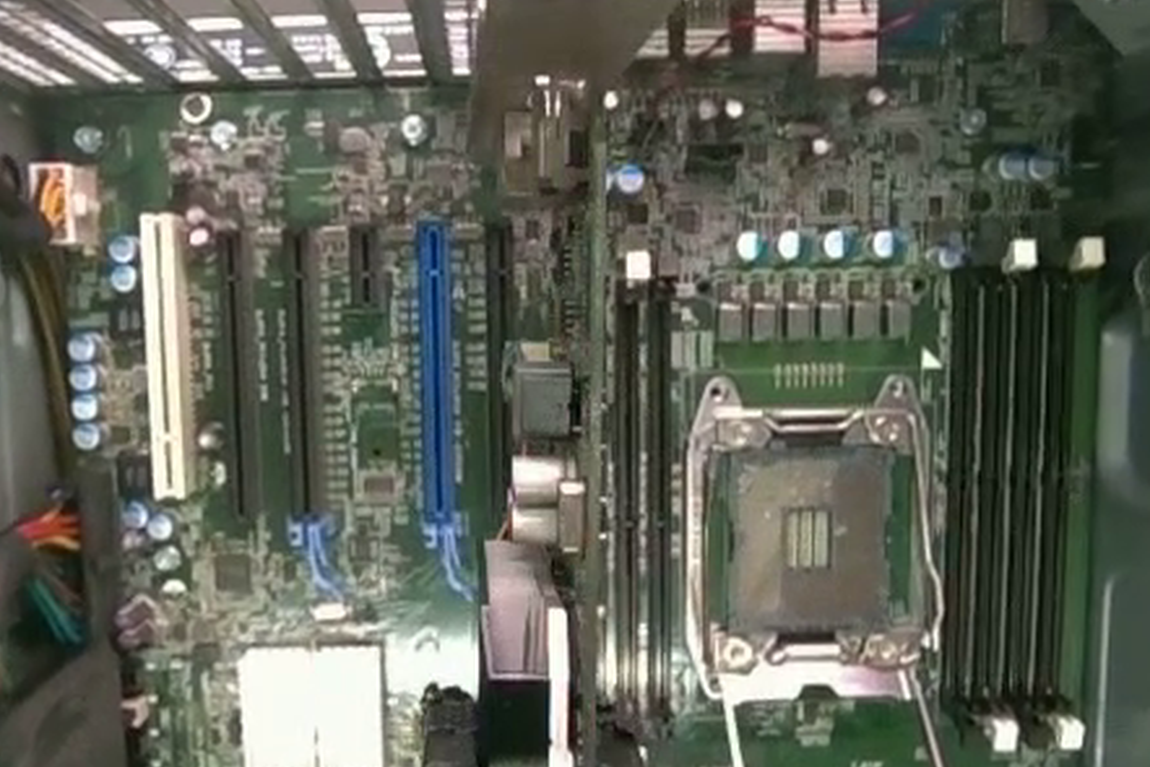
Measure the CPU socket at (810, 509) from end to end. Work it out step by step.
Actual span: about 8.7 cm
Opposite edges: (810, 409), (810, 687)
Span in pixels = 687 - 409 = 278 px
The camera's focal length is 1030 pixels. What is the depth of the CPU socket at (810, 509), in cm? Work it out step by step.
Depth = focal length * actual span / span in pixels = 1030 * 8.7 / 278 = 32.2 cm
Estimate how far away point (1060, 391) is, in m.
0.32
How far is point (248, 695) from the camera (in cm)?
32.8
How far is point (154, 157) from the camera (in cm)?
31.6
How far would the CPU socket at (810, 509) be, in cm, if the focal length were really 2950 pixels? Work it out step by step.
Depth = focal length * actual span / span in pixels = 2950 * 8.7 / 278 = 92.3 cm
